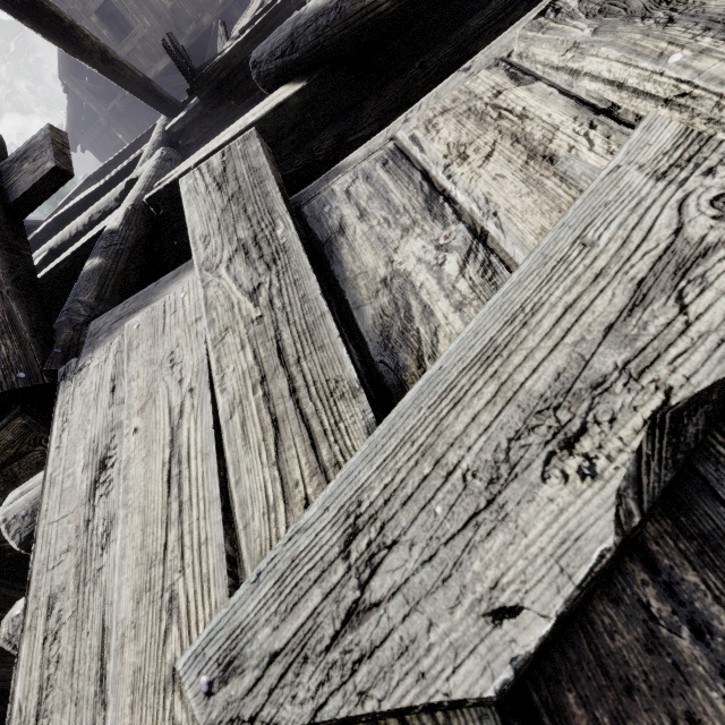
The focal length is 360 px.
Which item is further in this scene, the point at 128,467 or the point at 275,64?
the point at 275,64

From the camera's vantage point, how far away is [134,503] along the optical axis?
49.0 inches

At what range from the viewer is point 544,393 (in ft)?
2.42

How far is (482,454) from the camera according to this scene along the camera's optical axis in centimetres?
74

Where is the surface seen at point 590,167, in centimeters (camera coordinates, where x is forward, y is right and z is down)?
(103, 65, -56)

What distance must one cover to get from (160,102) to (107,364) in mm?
8039

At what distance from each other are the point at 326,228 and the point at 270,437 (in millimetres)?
857

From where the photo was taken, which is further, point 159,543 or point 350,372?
point 159,543

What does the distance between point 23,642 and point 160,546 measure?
0.67 m

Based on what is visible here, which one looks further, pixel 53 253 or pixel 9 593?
pixel 53 253

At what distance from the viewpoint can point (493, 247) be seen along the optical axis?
1.07 m

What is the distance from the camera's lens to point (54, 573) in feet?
4.25

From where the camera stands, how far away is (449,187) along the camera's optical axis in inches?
49.0

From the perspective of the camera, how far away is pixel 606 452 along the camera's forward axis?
0.64 m

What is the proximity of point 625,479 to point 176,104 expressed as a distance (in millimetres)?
9938

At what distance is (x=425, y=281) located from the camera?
1.12m

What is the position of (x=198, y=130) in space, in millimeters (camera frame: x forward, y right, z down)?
(6492, -2932, -4149)

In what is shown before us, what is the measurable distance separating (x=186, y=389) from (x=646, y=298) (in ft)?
4.57

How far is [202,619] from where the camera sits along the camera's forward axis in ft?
3.09

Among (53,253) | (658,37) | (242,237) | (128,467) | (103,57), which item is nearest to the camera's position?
(658,37)

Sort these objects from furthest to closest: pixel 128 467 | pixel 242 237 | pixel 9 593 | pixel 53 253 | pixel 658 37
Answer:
pixel 53 253
pixel 9 593
pixel 242 237
pixel 128 467
pixel 658 37

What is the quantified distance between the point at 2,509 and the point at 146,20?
17451 mm

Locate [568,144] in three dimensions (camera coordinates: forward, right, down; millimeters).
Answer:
(1106, 628, -666)
